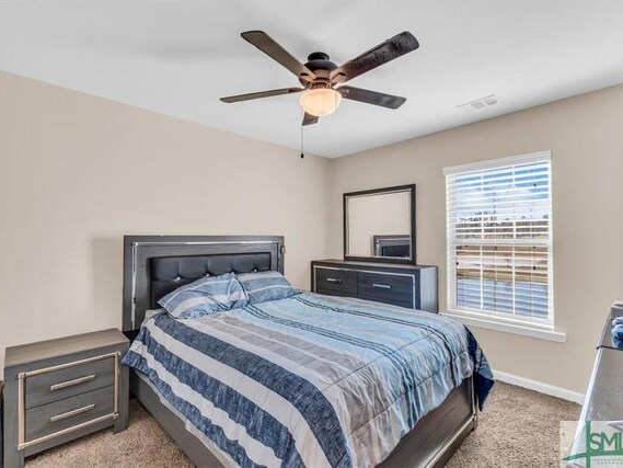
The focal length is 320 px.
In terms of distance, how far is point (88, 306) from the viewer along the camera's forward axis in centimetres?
267

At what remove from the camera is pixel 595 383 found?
105 centimetres

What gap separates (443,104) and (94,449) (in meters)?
3.72

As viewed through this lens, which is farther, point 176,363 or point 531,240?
point 531,240

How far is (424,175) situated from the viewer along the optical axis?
12.1 ft

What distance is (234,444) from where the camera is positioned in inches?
59.7

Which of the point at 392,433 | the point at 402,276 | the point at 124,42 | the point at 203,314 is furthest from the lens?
the point at 402,276

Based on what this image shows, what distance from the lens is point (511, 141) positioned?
2.99 m

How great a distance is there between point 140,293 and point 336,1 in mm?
2644

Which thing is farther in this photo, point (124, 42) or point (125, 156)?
point (125, 156)

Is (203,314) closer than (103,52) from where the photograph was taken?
No

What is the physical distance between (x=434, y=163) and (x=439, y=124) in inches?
18.0

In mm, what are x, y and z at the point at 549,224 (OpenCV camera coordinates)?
(2105, -87, 2794)

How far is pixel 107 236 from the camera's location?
9.10 ft

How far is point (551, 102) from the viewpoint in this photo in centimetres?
275

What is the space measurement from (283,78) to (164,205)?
5.36 ft

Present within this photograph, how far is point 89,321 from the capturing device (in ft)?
8.78

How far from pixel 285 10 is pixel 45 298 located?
2.59 metres

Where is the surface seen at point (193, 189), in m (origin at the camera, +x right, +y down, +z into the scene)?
(-1.18, -0.45, 3.30)

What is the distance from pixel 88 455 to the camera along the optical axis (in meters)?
2.14

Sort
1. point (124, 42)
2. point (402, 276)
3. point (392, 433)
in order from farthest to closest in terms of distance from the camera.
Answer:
point (402, 276) → point (124, 42) → point (392, 433)

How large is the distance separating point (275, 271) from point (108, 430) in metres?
1.97

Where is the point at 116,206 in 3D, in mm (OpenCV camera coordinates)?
(-1663, -234, 2827)
